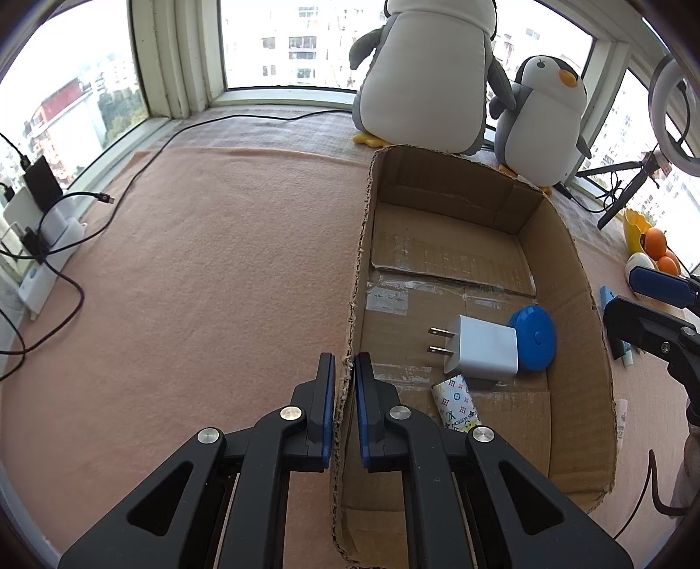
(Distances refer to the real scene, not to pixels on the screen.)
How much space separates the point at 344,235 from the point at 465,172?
0.12 m

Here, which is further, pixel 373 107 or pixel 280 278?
pixel 373 107

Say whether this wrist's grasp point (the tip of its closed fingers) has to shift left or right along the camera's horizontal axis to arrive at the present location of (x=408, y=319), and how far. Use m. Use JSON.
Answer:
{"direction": "right", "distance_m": 0.043}

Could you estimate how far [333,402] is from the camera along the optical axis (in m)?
0.09

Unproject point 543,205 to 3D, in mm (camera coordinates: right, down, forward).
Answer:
(185, -81, 193)

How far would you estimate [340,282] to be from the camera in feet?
0.64

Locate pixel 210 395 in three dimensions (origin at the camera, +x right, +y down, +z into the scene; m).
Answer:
(-0.085, 0.065, 0.144)

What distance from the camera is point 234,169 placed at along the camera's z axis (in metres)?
0.26

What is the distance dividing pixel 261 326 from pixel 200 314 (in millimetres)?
48

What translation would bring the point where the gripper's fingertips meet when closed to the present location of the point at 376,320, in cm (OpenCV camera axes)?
(2.0, -1.6, 4.6)

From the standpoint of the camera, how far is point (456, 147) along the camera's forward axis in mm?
291

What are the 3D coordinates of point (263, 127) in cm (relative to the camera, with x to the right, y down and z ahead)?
(-12.1, -24.2, 33.0)

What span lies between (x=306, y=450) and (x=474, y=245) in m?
0.22

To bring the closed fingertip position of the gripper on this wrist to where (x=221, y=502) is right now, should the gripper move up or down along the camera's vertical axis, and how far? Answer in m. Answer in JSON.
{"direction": "down", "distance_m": 0.024}

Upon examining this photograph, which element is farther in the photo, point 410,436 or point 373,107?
point 373,107

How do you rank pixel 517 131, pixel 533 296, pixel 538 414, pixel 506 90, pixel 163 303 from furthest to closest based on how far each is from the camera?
pixel 517 131 → pixel 506 90 → pixel 533 296 → pixel 163 303 → pixel 538 414

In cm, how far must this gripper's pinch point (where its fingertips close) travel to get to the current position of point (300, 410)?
5.2

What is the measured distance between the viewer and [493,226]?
0.770 ft

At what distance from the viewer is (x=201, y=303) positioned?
0.18 meters

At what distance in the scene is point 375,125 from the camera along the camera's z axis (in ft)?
0.95

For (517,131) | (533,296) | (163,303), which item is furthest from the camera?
(517,131)

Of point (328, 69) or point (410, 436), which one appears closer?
point (410, 436)

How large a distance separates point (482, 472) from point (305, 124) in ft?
1.38

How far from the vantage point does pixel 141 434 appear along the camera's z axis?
0.12m

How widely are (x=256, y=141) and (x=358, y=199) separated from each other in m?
0.18

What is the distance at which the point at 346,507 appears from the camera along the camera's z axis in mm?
113

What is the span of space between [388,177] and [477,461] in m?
0.22
